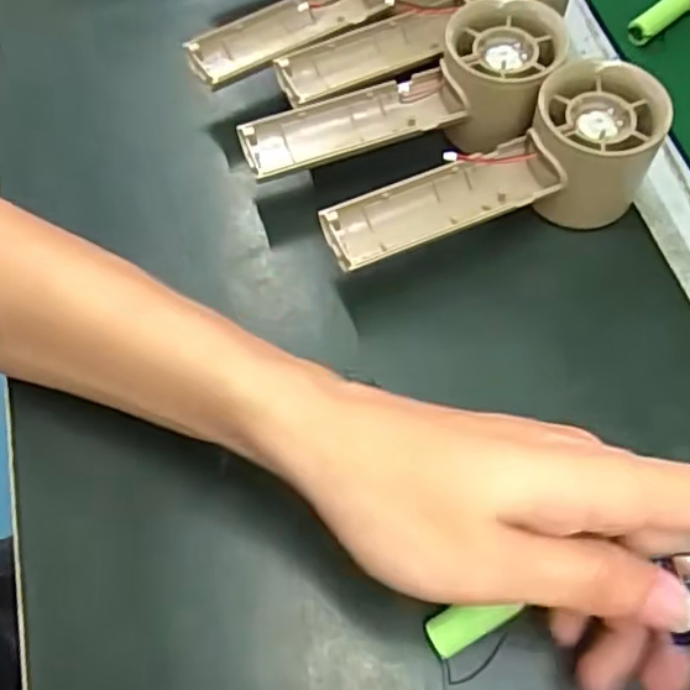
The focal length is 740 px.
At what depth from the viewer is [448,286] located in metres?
0.35

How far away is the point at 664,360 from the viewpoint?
313 mm

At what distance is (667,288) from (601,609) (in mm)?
189

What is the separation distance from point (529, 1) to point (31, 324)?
0.872 ft

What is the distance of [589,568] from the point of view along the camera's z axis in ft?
0.65

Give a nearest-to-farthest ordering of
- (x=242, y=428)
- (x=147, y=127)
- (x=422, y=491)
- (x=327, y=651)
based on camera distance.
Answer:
1. (x=422, y=491)
2. (x=242, y=428)
3. (x=327, y=651)
4. (x=147, y=127)

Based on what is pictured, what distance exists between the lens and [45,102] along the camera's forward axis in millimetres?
418

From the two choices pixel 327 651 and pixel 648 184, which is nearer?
pixel 327 651

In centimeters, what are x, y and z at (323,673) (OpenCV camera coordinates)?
(-0.8, 11.9, 26.9)

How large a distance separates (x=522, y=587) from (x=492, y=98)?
0.23m

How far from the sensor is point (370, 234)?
328mm

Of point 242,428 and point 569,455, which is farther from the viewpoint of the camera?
point 242,428

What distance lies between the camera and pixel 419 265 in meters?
0.36

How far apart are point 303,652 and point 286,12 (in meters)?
0.31

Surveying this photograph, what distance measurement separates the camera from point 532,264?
1.151ft

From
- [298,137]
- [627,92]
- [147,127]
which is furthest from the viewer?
[147,127]

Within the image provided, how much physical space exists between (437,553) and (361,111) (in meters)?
0.24

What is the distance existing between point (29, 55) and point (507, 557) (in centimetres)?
39.0

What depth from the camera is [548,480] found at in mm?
196

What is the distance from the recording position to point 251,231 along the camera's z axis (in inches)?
14.26

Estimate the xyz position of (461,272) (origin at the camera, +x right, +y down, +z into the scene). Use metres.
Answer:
(0.057, -0.035, 0.357)

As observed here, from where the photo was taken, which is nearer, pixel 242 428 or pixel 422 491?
pixel 422 491

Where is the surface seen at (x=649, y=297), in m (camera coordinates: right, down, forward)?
(0.139, -0.022, 0.336)
